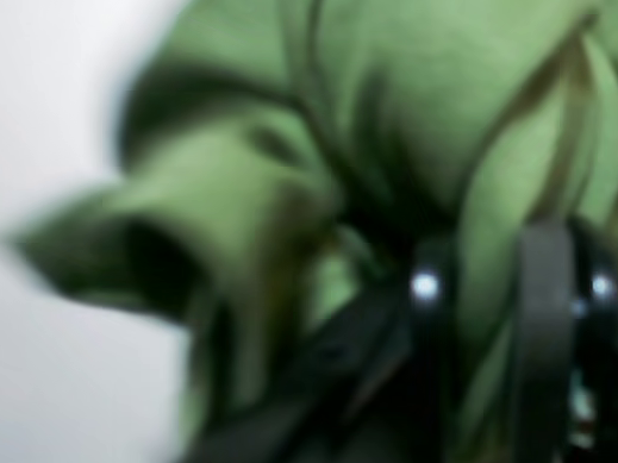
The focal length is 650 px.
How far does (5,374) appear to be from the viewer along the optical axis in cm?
18.4

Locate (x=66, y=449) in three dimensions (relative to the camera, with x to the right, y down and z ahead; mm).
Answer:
(-58, 55, 178)

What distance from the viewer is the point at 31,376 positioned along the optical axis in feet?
0.60

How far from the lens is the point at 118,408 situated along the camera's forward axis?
7.12 inches

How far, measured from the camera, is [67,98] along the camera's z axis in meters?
0.20

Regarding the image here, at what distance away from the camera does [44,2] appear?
0.21 m

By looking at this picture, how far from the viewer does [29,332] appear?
187 mm

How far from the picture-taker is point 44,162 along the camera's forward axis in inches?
7.84

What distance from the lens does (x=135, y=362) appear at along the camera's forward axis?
0.18 m
